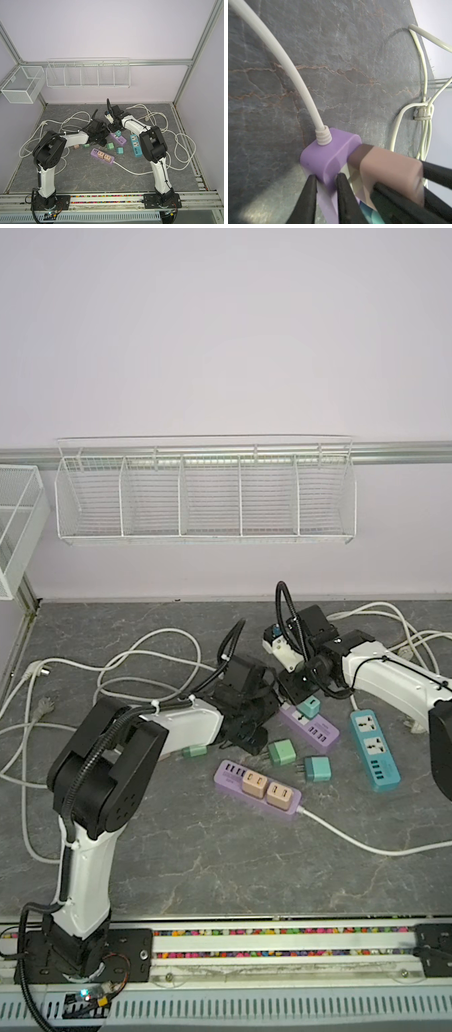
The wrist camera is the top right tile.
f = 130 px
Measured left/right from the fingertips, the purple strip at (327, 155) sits 3 millimeters to the right.
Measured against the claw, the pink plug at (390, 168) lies right.
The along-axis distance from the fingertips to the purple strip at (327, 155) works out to 9 millimeters.
